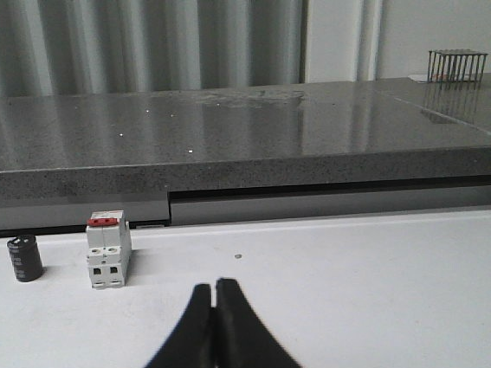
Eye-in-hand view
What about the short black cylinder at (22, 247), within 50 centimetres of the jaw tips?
Yes
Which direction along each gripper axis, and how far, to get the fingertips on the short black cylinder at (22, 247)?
Left: 21.2 centimetres, down: 14.4 centimetres and forward: 32.1 centimetres
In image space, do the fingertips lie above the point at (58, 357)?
Yes
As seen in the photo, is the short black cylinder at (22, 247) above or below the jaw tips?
Above
